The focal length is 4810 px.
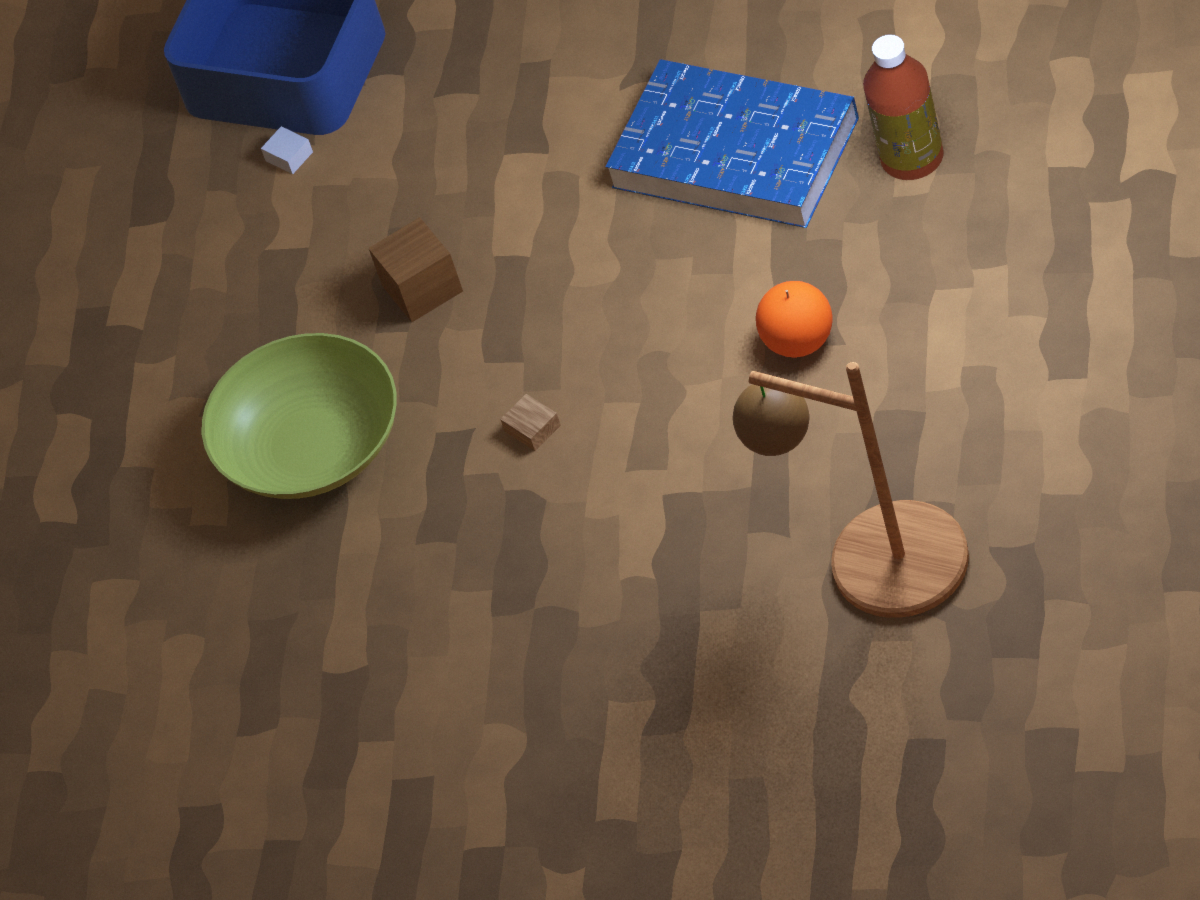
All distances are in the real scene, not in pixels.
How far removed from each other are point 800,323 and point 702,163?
0.829ft

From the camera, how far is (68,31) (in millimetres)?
5040

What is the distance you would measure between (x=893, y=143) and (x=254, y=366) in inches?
25.81

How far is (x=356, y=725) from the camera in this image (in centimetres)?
444.1

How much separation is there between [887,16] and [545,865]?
1.019 meters

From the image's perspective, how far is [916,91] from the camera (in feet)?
15.128

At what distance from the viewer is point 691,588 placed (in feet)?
14.632

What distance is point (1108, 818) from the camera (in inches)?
166.37

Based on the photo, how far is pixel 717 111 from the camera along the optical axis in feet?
15.604

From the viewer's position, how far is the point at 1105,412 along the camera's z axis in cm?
448.8

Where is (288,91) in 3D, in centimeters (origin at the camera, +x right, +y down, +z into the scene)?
(-31.3, -36.0, 483.9)

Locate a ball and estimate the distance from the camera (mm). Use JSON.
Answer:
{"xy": [770, 420], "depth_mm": 4284}

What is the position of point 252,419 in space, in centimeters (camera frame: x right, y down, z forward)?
(-33.7, -3.0, 466.6)

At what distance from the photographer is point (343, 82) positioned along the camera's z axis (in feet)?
15.965

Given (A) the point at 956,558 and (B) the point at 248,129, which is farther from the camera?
(B) the point at 248,129

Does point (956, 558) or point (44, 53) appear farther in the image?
point (44, 53)

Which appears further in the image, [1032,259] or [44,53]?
[44,53]

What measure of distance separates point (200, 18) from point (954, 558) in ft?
3.476
